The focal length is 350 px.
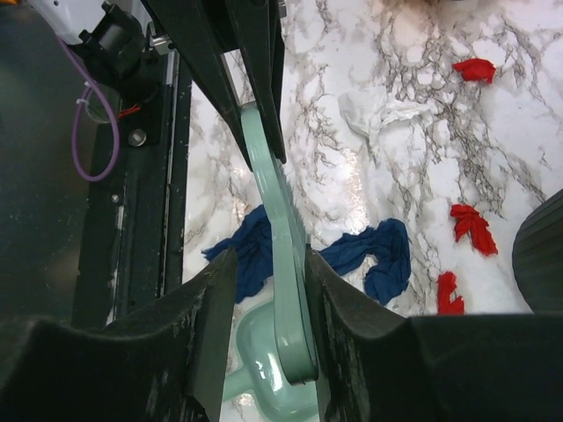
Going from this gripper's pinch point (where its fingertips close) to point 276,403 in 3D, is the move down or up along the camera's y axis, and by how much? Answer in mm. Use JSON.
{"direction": "down", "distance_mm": 203}

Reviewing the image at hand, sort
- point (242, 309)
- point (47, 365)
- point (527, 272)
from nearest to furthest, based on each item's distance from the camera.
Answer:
point (47, 365) → point (527, 272) → point (242, 309)

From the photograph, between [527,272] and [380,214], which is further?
[380,214]

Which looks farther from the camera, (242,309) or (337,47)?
(337,47)

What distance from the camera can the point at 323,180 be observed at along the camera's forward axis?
1.565ft

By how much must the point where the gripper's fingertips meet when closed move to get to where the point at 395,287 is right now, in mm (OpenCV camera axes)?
(139, 69, 262)

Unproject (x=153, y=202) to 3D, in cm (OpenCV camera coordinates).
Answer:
(-19.3, -1.5, 50.9)

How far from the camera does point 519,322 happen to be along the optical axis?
0.032 metres

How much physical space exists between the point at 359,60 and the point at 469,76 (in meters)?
0.158

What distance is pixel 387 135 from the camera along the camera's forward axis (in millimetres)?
482

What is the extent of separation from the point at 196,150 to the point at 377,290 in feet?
1.074

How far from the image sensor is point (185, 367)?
7.1 centimetres

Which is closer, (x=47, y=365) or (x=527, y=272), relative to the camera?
(x=47, y=365)

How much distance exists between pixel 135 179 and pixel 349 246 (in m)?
0.334

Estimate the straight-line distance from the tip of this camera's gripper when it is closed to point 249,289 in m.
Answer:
0.308

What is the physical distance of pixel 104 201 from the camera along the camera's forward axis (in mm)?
519

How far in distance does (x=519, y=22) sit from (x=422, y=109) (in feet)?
0.688

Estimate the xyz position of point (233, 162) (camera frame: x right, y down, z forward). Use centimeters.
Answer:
(-7.4, -7.4, 50.7)

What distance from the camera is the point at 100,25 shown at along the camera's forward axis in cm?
42.6

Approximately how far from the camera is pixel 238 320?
439 millimetres

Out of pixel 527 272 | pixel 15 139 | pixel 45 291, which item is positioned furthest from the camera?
pixel 15 139

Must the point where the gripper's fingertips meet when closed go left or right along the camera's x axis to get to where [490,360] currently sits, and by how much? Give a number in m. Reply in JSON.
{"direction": "right", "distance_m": 0.024}

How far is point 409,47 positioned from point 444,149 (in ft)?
0.582

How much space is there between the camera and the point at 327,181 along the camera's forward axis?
1.561 feet

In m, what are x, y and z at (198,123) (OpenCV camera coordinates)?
(-0.133, -0.139, 0.538)

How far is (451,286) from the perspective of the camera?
1.325 ft

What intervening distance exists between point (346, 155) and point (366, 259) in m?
0.149
